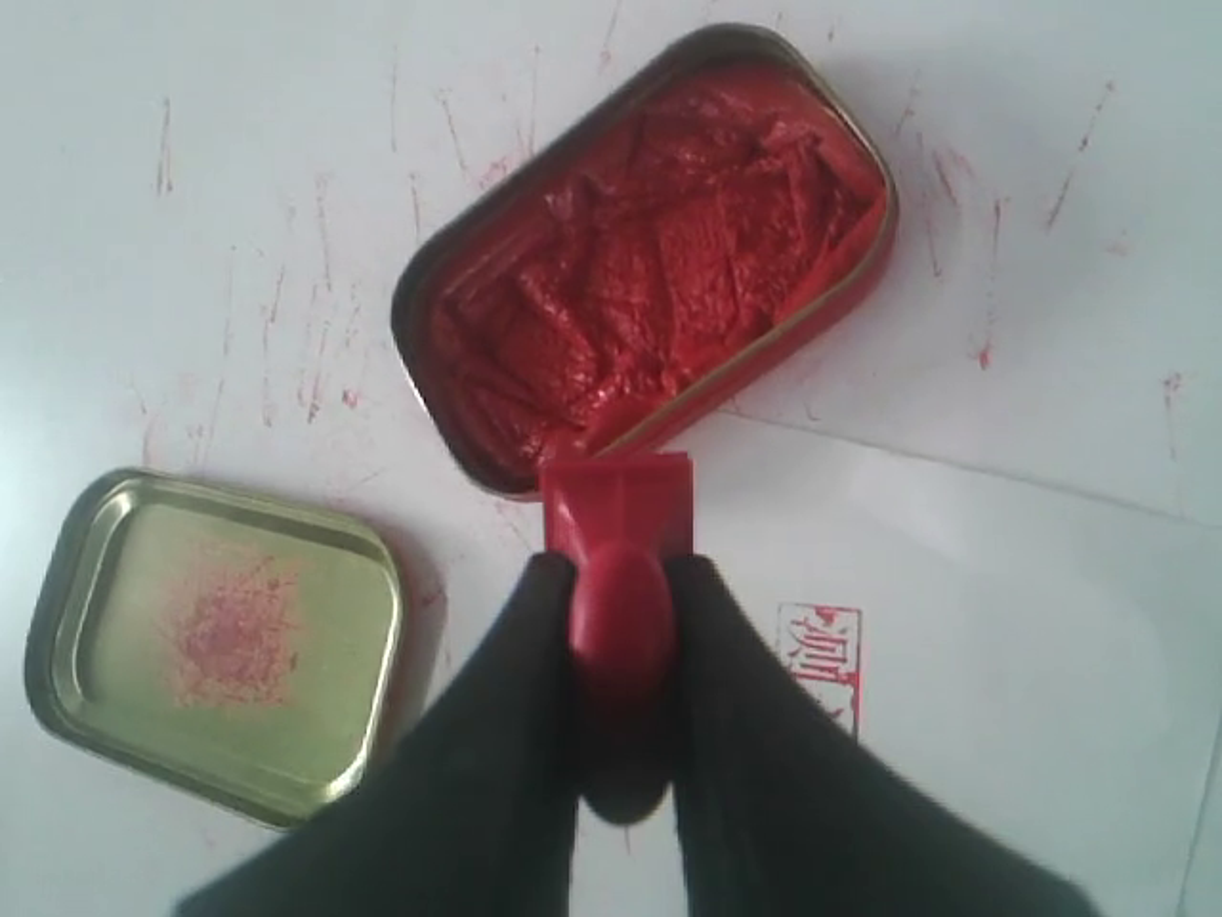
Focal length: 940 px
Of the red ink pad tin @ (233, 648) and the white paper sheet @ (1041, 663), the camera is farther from the red ink pad tin.
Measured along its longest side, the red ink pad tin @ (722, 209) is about 129 millimetres.
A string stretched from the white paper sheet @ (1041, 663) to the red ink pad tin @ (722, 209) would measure 133 millimetres.
